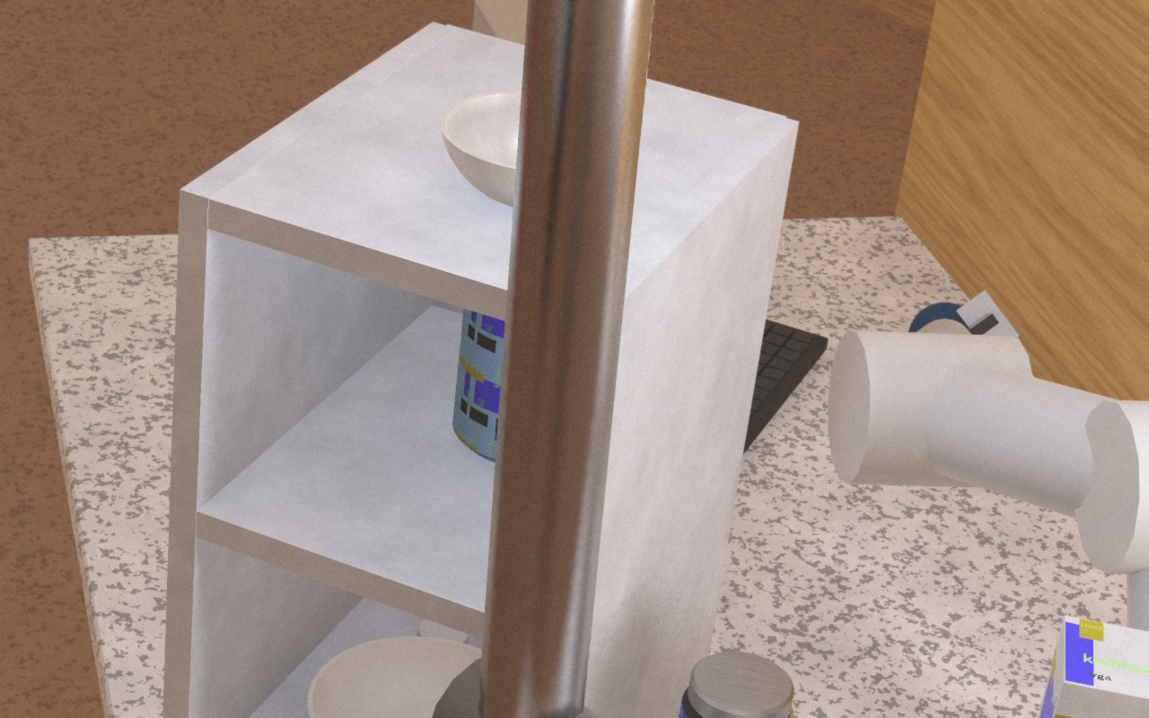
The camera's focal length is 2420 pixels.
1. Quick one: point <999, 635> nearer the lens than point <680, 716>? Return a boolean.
False
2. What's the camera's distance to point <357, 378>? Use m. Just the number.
1.52
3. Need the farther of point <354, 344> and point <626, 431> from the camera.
point <354, 344>
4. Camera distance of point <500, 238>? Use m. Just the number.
1.27
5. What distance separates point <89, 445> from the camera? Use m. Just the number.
1.81
